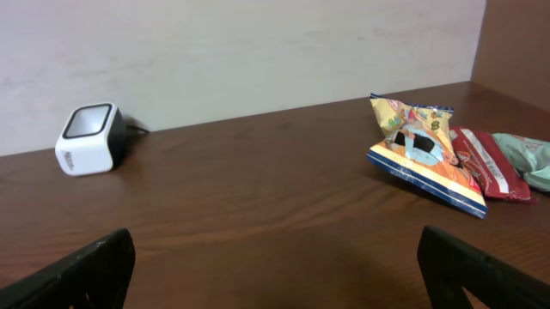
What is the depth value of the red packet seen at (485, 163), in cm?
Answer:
The camera is 34.6 centimetres from the red packet seen at (485, 163).
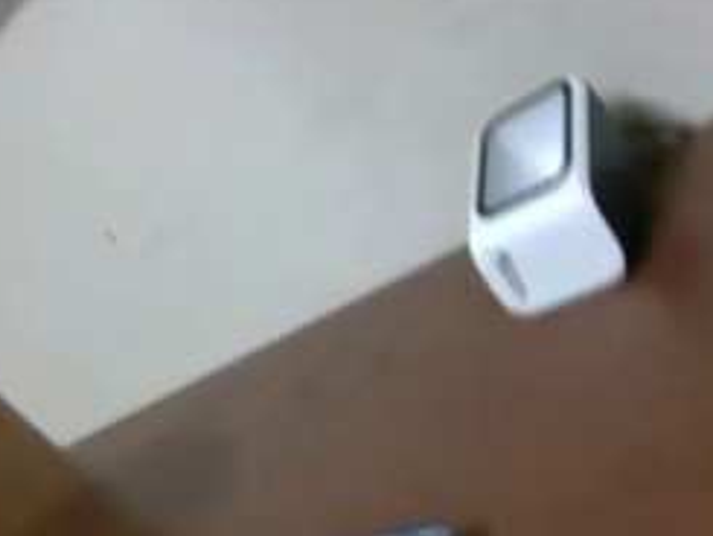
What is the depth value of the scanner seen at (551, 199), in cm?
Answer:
The camera is 51.1 centimetres from the scanner seen at (551, 199).
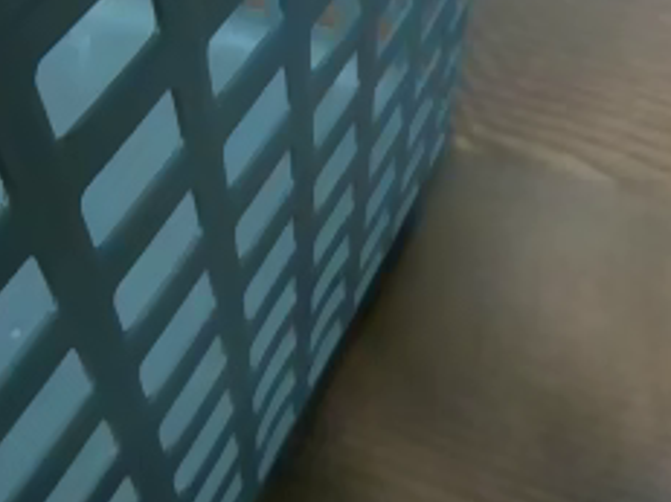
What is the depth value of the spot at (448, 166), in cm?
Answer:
The camera is 44.3 centimetres from the spot at (448, 166).
